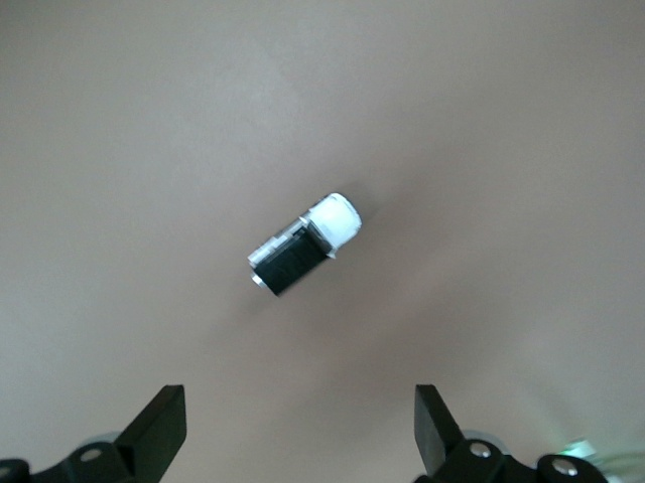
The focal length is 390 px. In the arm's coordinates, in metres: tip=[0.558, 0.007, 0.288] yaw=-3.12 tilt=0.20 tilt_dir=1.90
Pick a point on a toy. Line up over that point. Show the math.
Toy: pixel (303, 245)
Going straight down, the gripper lands at: (300, 242)
Offset right in the image: about 0.003 m
Offset up in the image: about -0.002 m
Image right, in the arm's axes = (cos(yaw), sin(yaw)) = (cos(-3.12), sin(-3.12)) = (-1.000, -0.022)
Image up, in the arm's axes = (-sin(yaw), cos(yaw)) = (0.022, -1.000)
Move = offset right * image right + offset up * image up = 0.003 * (-1.000, -0.022) + (-0.002) * (0.022, -1.000) = (-0.003, 0.002) m
Goal = tip + move = (0.558, 0.007) + (-0.003, 0.002) = (0.555, 0.009) m
Distance to move = sqrt((-0.003)^2 + 0.002^2) = 0.004 m
Lined up before moving (within 0.02 m)? 0.004 < 0.02, so yes
